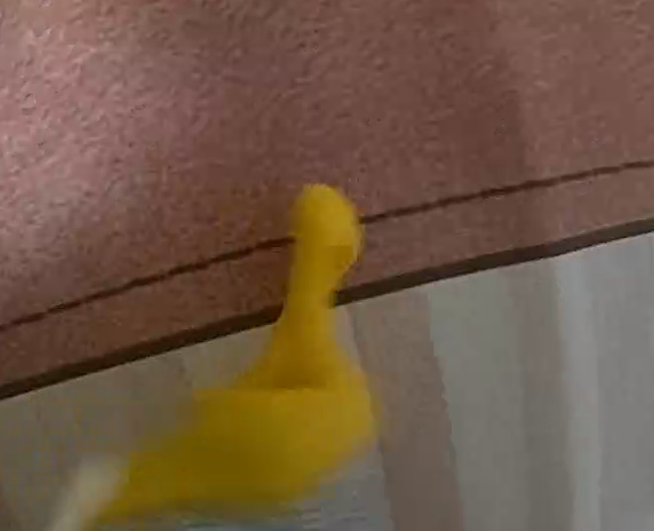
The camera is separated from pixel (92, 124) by 3.0 inches.
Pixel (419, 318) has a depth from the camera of 3.3 inches.
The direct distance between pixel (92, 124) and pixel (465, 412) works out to 2.6 inches.
